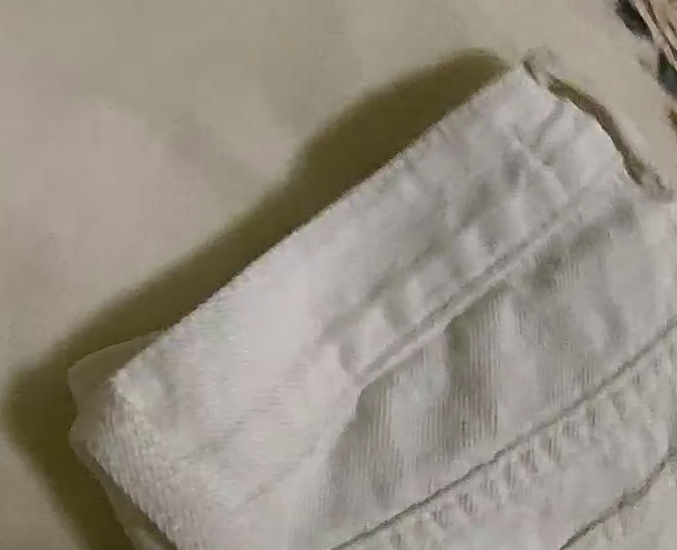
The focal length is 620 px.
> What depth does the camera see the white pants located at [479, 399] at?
About 141 millimeters.
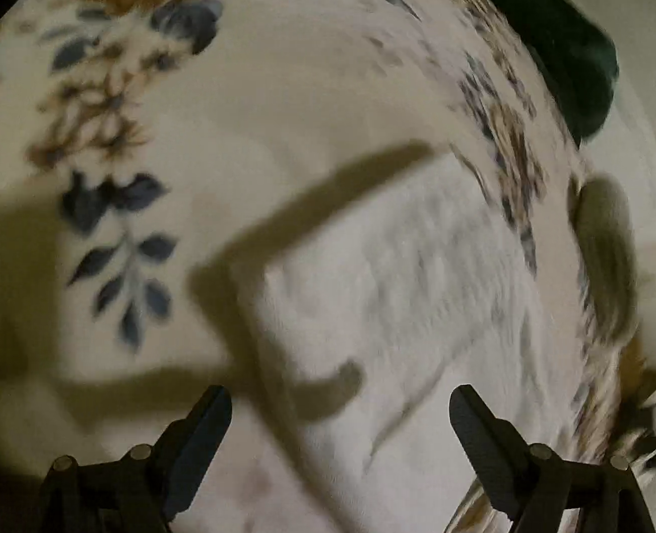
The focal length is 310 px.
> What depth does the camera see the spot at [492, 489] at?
About 60 millimeters.
